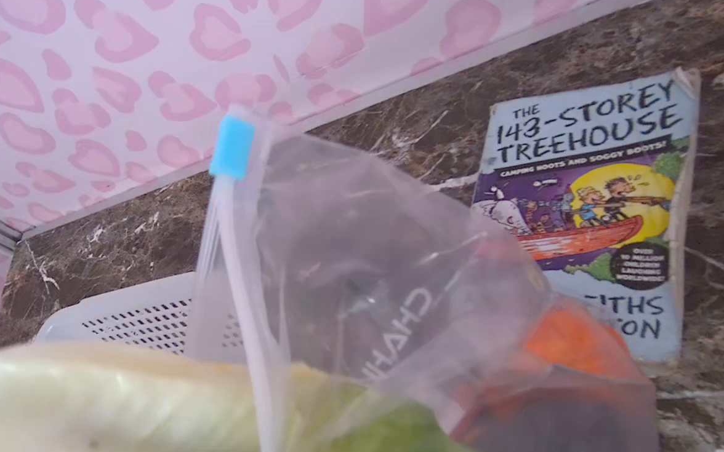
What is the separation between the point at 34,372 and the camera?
7.7 cm

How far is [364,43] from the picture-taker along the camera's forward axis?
1.558 feet

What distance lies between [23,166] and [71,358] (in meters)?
0.63

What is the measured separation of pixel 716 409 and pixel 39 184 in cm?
77.7

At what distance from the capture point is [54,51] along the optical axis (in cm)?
41.5

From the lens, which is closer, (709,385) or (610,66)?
(709,385)

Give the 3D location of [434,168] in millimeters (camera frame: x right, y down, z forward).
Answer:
(63, -48, 425)

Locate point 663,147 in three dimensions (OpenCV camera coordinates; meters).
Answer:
(0.195, -0.046, 0.340)

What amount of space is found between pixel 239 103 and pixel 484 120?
275 mm

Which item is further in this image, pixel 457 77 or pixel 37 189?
pixel 37 189

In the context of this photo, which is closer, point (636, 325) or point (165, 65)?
point (636, 325)

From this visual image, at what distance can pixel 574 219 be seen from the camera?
13.34 inches

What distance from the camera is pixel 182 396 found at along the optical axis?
9.0 centimetres

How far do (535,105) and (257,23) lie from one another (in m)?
0.27

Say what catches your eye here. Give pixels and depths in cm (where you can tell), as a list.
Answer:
- paperback book (594, 192): 34.4 cm
- zipper (244, 300)
- green-and-white cabbage (64, 447): 7.2 cm
- blue slider (232, 151)

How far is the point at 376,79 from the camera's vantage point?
0.51m

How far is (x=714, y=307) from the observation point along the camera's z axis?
12.46 inches

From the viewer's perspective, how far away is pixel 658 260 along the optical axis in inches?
12.10
